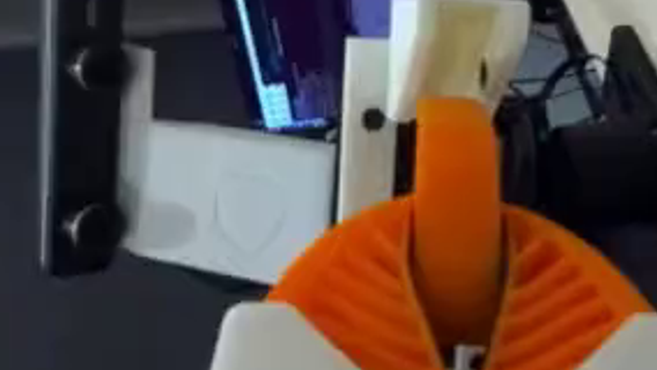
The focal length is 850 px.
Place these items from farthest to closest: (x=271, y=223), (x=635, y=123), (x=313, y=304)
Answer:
(x=635, y=123), (x=271, y=223), (x=313, y=304)

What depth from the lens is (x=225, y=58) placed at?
309.2cm

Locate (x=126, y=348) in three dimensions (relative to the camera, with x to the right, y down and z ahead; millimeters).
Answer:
(-511, 419, 2270)

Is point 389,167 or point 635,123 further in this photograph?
point 635,123

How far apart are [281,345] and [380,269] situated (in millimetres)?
28

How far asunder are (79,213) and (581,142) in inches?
10.35

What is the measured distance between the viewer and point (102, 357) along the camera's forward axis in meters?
2.26

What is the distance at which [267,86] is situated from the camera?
7.516 ft

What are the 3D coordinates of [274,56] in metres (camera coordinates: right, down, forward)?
(-0.136, -0.336, 2.245)

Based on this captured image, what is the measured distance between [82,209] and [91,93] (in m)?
0.05

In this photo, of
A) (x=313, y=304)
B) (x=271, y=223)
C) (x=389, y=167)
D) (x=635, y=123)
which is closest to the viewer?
(x=313, y=304)

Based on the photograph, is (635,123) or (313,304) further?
(635,123)

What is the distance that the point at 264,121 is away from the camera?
235.0 cm

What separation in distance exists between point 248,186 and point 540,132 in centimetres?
21.0

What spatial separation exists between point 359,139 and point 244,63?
2005mm

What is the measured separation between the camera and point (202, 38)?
3.19 m

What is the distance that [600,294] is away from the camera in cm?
16.1

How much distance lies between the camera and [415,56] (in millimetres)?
240

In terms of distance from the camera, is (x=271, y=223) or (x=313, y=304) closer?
(x=313, y=304)

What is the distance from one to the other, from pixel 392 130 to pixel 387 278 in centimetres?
12.4

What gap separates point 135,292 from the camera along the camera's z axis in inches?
94.88

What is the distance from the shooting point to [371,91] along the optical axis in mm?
287

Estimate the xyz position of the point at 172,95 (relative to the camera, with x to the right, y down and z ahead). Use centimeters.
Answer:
(-51.7, -30.2, 295.4)
